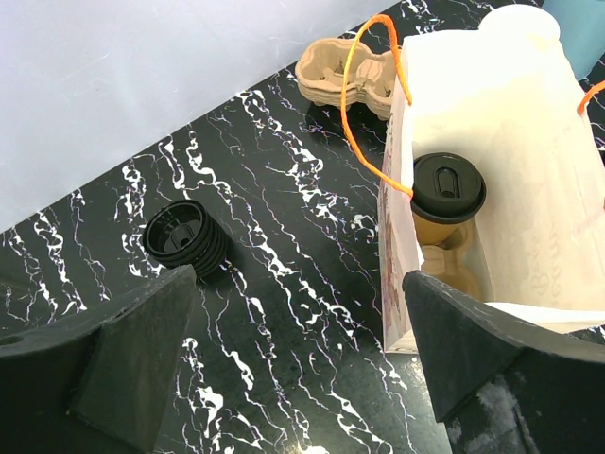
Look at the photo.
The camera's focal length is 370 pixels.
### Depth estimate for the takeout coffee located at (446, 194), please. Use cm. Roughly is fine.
38 centimeters

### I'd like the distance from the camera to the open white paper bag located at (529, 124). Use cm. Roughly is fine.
31 centimeters

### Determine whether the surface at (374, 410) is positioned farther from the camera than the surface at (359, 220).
no

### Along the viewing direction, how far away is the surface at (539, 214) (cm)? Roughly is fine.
31 centimeters

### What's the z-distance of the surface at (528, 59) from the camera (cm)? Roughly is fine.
28 centimeters

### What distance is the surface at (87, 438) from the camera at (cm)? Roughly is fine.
8 centimeters

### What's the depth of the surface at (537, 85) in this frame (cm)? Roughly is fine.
29 centimeters

